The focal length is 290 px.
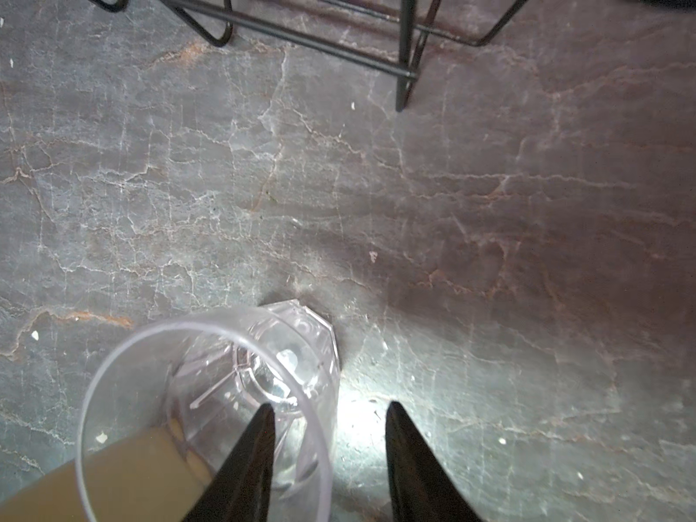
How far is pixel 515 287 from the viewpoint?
16.1 centimetres

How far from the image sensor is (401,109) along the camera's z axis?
16.2cm

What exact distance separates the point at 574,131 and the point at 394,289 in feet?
0.382

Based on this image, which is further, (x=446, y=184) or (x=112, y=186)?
(x=112, y=186)

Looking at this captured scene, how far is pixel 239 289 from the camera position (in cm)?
17.6

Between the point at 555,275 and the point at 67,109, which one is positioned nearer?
the point at 555,275

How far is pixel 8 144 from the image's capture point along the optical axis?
0.191 m

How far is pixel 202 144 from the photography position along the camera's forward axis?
0.576 ft

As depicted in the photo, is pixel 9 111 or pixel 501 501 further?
pixel 9 111

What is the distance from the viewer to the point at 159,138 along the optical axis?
0.178 metres

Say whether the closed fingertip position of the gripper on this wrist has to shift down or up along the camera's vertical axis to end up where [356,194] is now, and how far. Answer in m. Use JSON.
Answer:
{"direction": "up", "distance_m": 0.085}

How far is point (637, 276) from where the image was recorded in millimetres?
155

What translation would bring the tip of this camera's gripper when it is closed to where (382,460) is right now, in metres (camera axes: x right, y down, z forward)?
(0.026, 0.057, 0.075)

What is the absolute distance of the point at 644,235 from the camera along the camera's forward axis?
154mm

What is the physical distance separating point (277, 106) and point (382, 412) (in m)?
0.177

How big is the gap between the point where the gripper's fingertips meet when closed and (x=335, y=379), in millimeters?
74

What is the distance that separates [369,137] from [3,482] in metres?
0.348

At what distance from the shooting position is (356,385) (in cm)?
17.1

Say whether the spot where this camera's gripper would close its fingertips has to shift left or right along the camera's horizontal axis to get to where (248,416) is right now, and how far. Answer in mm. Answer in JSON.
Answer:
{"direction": "left", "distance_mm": 46}

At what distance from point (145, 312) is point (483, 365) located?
0.684ft

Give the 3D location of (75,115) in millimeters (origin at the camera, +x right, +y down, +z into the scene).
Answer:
(-188, -93, 184)

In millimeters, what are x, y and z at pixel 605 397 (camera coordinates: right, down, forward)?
(128, 64, 158)

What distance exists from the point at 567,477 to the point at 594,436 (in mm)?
24

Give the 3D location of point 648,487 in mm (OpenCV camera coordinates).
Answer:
(147, 104, 158)

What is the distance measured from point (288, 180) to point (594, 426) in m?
0.201
